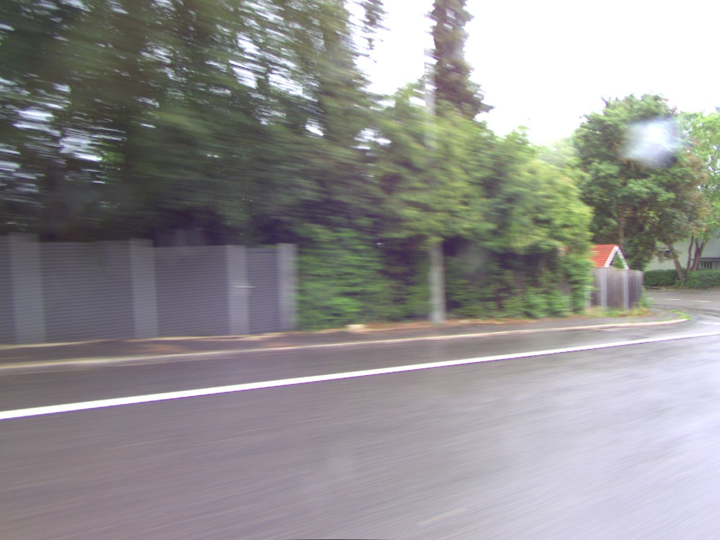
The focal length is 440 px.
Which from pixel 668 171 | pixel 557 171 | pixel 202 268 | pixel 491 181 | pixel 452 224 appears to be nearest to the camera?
pixel 202 268

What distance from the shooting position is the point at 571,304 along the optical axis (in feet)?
54.6

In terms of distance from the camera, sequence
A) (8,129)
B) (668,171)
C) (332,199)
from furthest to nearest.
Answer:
(668,171) → (332,199) → (8,129)

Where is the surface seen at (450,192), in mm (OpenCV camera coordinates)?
(2253, -1855, 11229)

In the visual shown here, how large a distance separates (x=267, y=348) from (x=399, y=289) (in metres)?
4.66

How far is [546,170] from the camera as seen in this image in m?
14.2

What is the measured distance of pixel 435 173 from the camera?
10.6m

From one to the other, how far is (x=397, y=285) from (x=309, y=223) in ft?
10.1

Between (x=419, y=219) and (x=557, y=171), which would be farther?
(x=557, y=171)

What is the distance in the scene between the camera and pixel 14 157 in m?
8.36

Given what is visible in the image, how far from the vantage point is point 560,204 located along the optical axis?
14197mm

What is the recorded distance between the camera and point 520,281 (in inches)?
590

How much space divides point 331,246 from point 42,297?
564cm

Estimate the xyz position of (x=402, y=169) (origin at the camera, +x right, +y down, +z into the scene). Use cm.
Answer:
(96, -221, 1021)

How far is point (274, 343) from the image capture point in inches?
322

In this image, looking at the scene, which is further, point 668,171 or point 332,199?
point 668,171

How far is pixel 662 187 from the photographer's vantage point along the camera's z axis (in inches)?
906

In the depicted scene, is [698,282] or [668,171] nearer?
[668,171]

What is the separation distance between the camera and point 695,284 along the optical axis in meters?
43.1

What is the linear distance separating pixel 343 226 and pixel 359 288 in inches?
67.5

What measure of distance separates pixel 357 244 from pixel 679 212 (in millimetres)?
20146

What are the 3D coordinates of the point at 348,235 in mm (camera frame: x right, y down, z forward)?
(-260, -768, 10264)

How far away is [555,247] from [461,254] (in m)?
5.11
